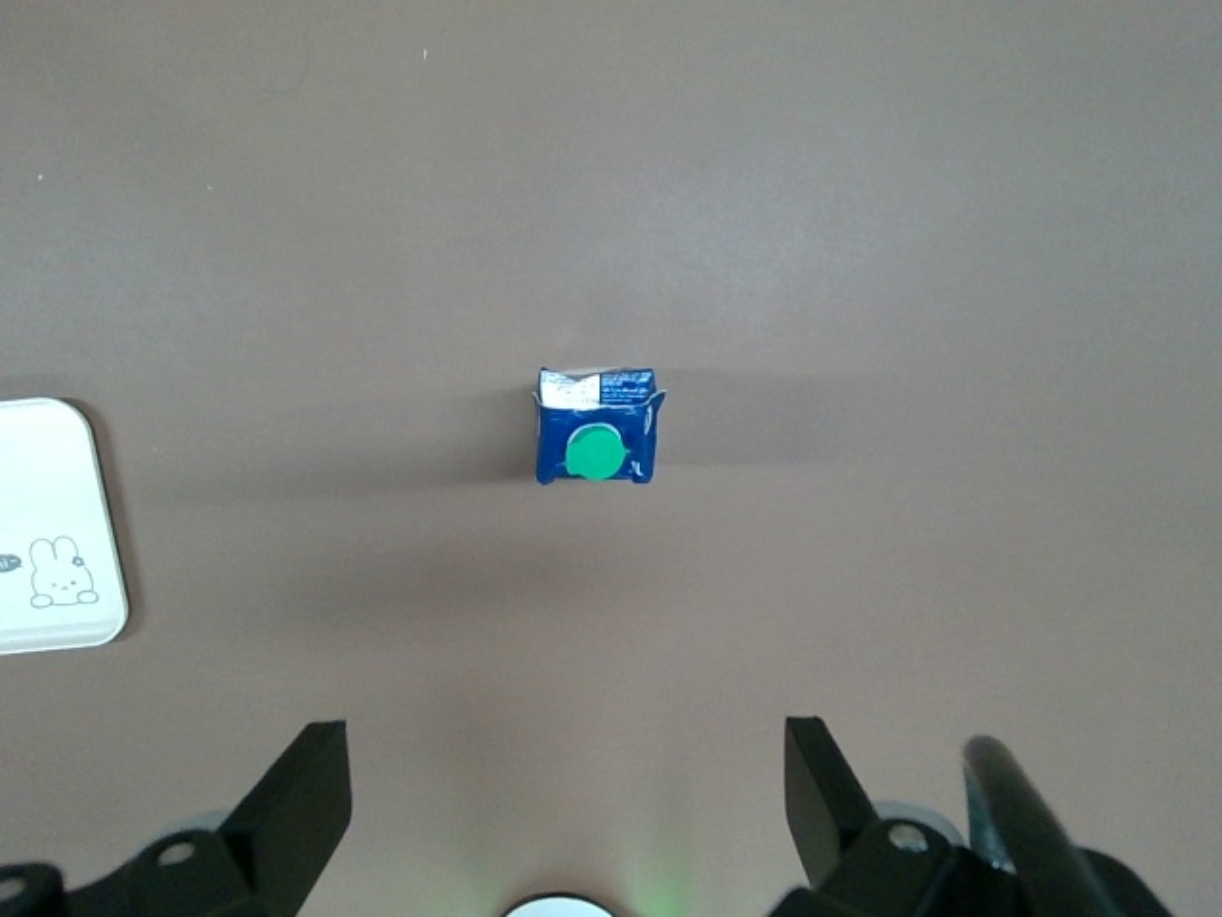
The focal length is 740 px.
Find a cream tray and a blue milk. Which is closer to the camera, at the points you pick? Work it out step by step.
Cream tray: pixel (60, 528), depth ≈ 63.5 cm
Blue milk: pixel (596, 430), depth ≈ 41.9 cm
Comparison: 41.9 < 63.5
Closer: blue milk
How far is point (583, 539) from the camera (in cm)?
64.7
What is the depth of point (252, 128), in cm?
58.6
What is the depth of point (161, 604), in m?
0.656
